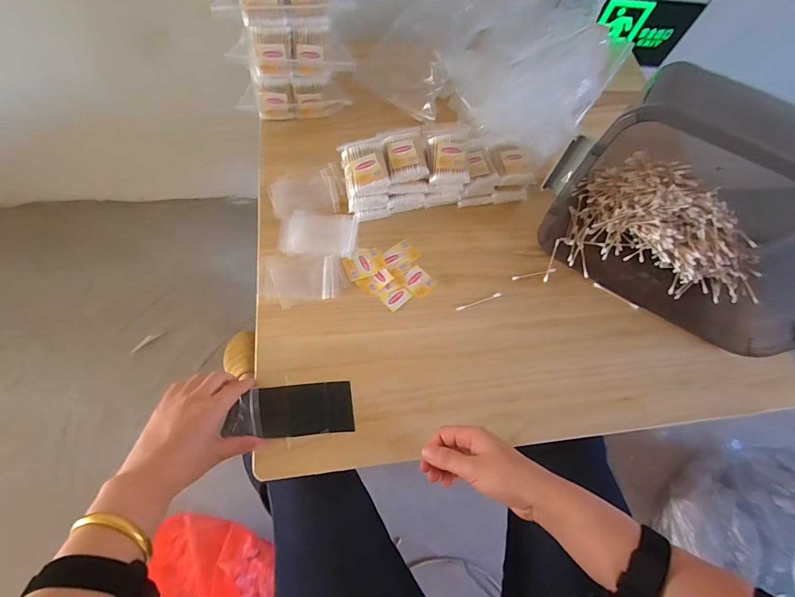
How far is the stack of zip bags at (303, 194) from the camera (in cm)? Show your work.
Endpoints: (271, 204), (344, 184)
Actual size ≈ 12.1 cm
Size in pixels = √((344 - 271)² + (204 - 184)²) = 76 px
Focal length ≈ 390 px
Distance from the camera = focal length · actual size / size in pixels = 390 · 12.1 / 76 = 62.1 cm
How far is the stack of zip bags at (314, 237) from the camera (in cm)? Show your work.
Endpoints: (280, 231), (357, 237)
Actual size ≈ 11.5 cm
Size in pixels = √((357 - 280)² + (237 - 231)²) = 77 px
Distance from the camera = focal length · actual size / size in pixels = 390 · 11.5 / 77 = 58.2 cm
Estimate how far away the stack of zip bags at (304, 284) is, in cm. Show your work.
Endpoints: (260, 280), (349, 283)
Actual size ≈ 12.8 cm
Size in pixels = √((349 - 260)² + (283 - 280)²) = 89 px
Distance from the camera = focal length · actual size / size in pixels = 390 · 12.8 / 89 = 56.1 cm
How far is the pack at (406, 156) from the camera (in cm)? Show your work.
Endpoints: (400, 132), (410, 182)
Actual size ≈ 7.5 cm
Size in pixels = √((410 - 400)² + (182 - 132)²) = 51 px
Distance from the camera = focal length · actual size / size in pixels = 390 · 7.5 / 51 = 57.4 cm
